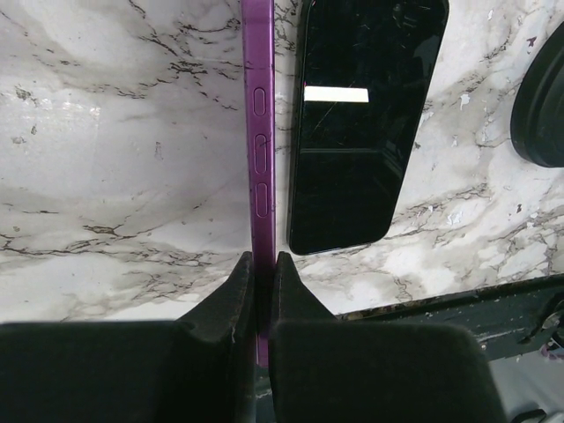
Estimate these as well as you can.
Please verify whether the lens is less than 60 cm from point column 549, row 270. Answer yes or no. yes
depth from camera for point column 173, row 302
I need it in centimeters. approximately 21.9 cm
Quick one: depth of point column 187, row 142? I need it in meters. approximately 0.165 m
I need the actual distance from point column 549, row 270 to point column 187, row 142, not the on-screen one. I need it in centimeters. approximately 39.2 cm
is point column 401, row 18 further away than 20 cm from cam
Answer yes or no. no
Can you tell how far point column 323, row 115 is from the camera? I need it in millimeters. approximately 170 mm
